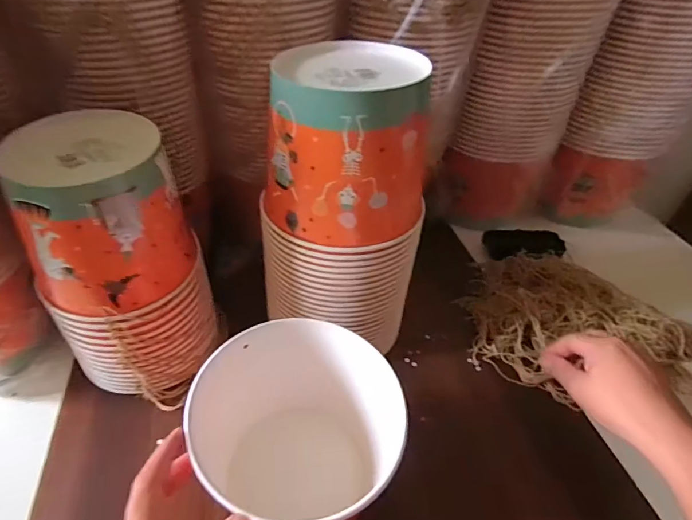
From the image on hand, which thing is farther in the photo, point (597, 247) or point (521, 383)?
point (597, 247)

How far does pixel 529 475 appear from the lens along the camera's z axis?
0.45 m

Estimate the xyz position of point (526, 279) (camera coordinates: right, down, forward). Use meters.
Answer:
(0.233, 0.026, 0.589)

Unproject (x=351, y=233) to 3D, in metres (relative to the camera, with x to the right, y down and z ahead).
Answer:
(0.002, -0.023, 0.372)

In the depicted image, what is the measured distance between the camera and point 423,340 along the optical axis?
545 mm

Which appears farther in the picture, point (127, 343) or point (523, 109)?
point (523, 109)

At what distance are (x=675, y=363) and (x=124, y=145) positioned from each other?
0.64 meters

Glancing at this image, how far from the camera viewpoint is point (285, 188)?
0.36 m

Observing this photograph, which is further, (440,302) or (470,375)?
(440,302)

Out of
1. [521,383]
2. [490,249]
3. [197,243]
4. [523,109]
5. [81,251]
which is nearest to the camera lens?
[81,251]

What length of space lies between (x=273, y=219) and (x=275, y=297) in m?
0.12

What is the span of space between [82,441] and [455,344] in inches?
17.16

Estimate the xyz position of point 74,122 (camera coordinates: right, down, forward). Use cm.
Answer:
(-24.7, -12.4, 35.2)

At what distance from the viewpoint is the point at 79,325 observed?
1.235 ft

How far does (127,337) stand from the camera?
37.6cm

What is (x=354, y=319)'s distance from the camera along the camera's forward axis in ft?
1.48

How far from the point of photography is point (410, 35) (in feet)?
1.52

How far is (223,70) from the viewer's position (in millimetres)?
479

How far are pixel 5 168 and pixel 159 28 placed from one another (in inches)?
8.65

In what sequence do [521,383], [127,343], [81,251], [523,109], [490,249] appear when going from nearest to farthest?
[81,251]
[127,343]
[521,383]
[523,109]
[490,249]

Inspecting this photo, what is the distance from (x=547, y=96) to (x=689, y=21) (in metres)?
0.16

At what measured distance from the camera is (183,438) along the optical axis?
0.923ft

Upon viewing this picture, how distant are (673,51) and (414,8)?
13.23 inches
